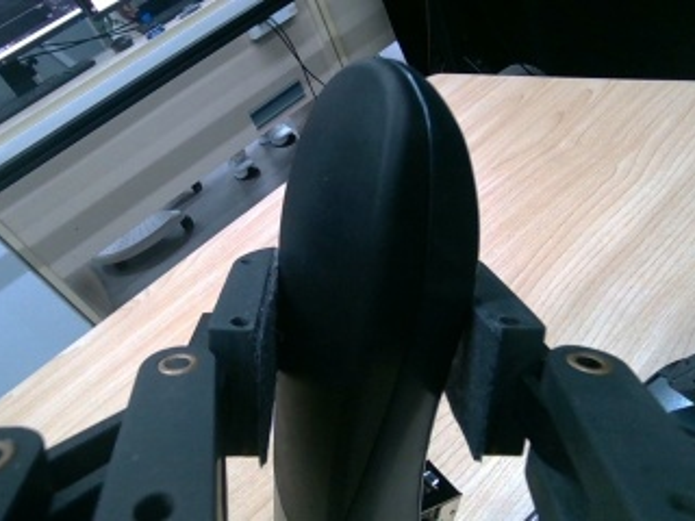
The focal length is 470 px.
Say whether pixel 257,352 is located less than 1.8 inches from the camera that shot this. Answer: no
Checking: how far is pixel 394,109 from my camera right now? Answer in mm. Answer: Looks like 73 millimetres.
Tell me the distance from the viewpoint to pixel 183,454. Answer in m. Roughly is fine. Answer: 0.05 metres from the camera.
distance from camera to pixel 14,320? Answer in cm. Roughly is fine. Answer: Depth: 127 centimetres.
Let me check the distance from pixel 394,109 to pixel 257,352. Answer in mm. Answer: It's about 44 millimetres.
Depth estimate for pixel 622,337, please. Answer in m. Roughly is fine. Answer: That's 0.29 metres.
